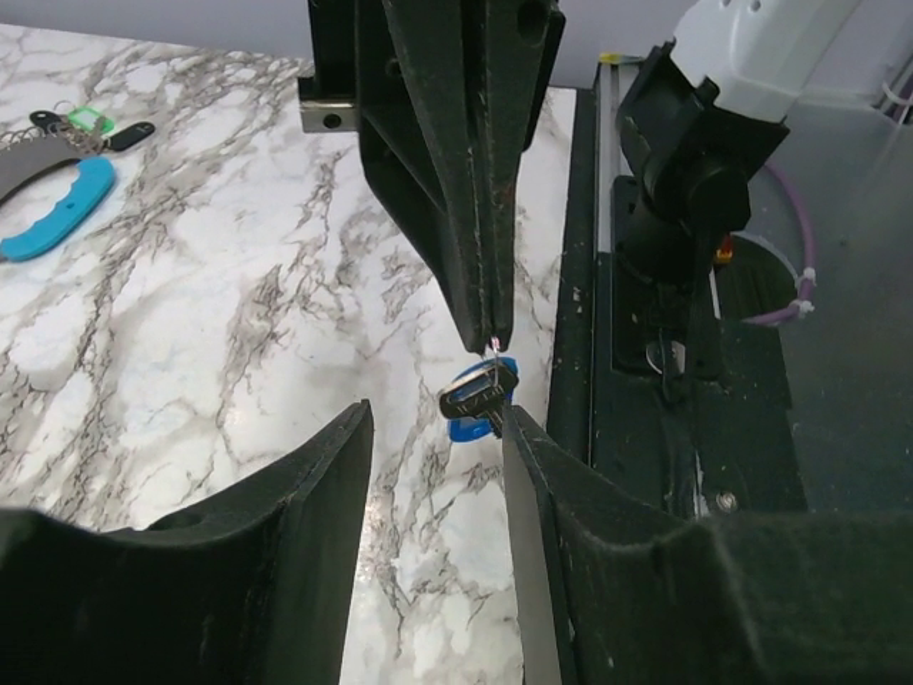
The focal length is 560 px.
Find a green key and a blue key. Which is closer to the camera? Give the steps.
Green key: at (89, 120), depth: about 51.3 cm
Blue key: at (478, 397), depth: about 15.2 cm
Depths: 15.2 < 51.3
Closer: blue key
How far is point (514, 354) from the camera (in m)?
0.374
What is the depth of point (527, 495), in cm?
9.0
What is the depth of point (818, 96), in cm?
56.7
